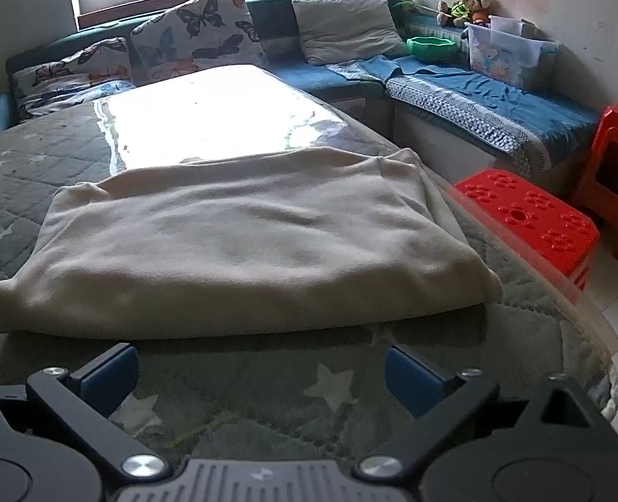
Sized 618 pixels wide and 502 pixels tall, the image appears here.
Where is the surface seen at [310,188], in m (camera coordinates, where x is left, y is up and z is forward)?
(-0.001, 0.039, 0.253)

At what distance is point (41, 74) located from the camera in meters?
1.399

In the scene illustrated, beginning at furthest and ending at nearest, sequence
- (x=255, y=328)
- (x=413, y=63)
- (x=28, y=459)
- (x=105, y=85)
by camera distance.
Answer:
(x=413, y=63), (x=105, y=85), (x=255, y=328), (x=28, y=459)

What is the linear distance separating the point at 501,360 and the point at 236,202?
0.173m

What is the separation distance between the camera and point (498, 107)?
1281 millimetres

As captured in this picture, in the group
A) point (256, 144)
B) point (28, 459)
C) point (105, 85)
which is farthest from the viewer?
point (105, 85)

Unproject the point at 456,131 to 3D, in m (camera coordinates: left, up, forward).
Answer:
(-0.533, 0.419, 1.325)

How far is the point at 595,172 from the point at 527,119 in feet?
1.032

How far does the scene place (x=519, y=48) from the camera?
53.71 inches

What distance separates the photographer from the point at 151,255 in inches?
7.88

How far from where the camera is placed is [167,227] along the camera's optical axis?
8.72 inches

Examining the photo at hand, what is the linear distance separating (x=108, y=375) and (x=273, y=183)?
0.602 ft

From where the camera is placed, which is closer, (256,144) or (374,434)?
(374,434)

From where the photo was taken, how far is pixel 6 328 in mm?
166

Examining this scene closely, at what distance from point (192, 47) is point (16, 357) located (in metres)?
1.828

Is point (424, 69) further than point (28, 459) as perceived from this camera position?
Yes

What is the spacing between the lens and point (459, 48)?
1.693 meters

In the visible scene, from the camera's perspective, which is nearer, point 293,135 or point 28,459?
point 28,459

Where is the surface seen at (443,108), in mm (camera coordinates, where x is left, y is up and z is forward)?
(-495, 510, 1340)

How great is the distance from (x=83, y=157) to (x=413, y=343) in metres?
0.364

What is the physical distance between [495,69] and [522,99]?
0.284 metres

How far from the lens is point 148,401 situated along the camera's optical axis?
0.509 ft

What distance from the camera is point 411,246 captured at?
195 millimetres
